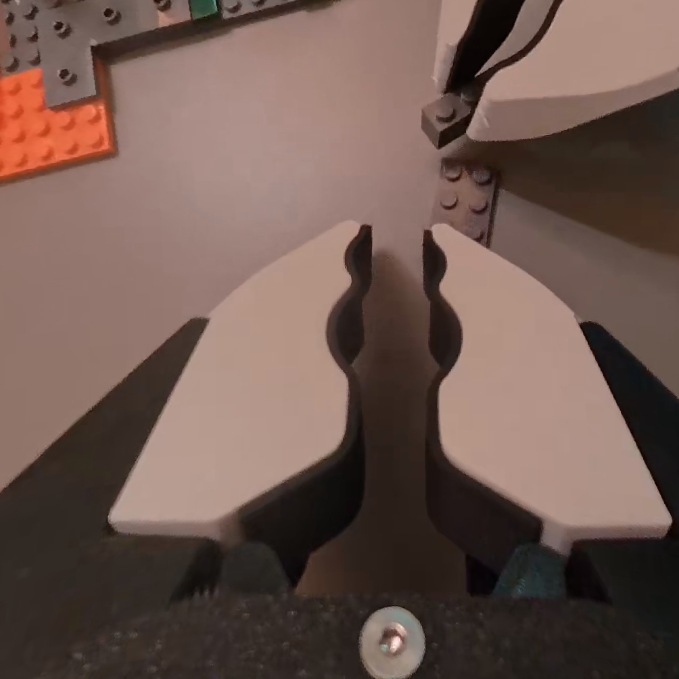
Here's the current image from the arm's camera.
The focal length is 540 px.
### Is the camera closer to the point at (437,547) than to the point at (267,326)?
No

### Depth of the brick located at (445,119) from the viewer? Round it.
About 13 cm

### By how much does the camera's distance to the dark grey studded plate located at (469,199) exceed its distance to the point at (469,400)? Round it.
About 7 cm

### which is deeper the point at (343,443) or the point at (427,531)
The point at (427,531)

